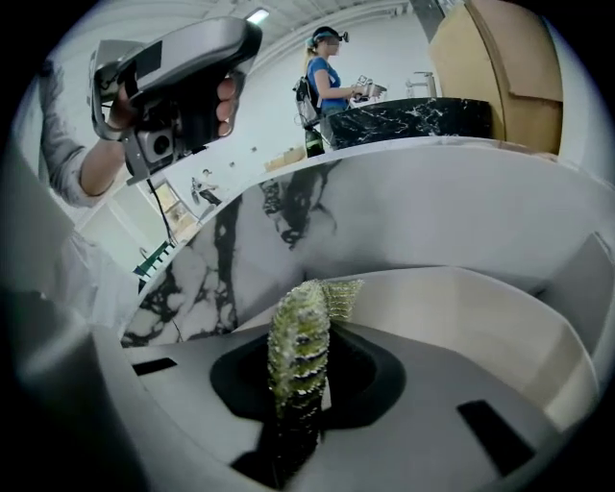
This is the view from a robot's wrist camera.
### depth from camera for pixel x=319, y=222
approx. 119 millimetres

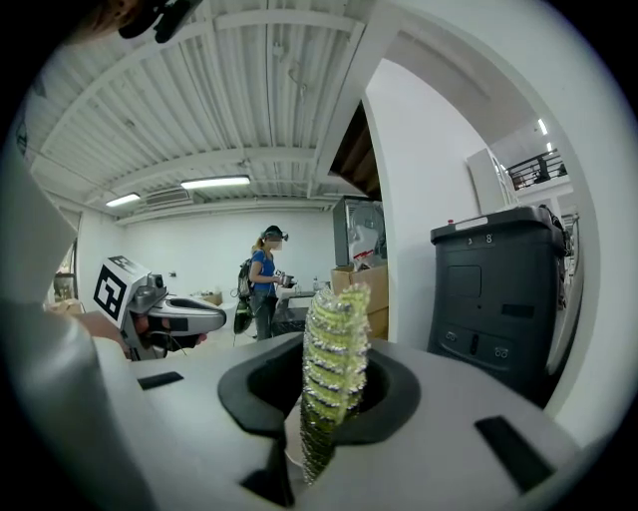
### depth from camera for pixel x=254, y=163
approx. 2030 millimetres

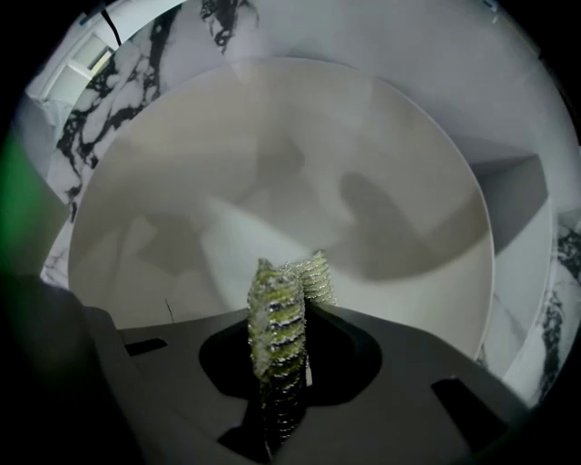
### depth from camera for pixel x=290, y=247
approx. 133 millimetres

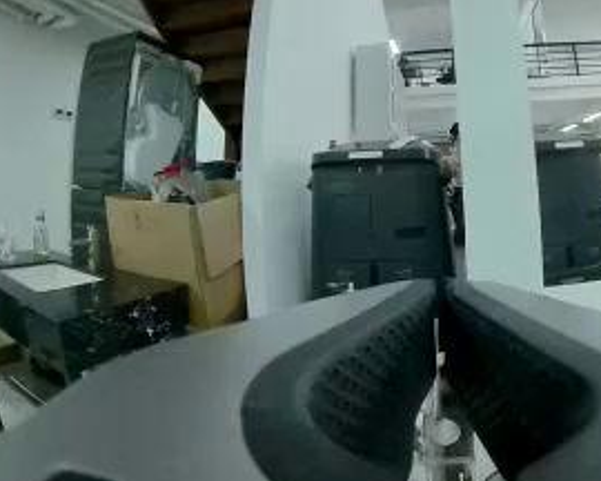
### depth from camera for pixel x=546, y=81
approx. 4542 millimetres

